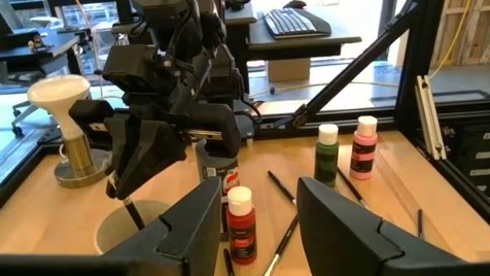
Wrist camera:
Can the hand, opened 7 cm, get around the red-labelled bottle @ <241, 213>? yep
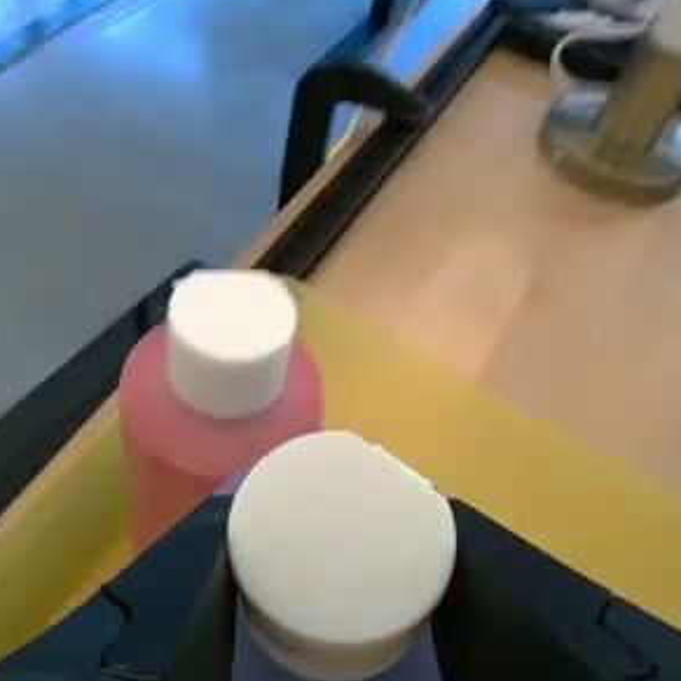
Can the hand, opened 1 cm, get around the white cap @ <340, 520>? nope
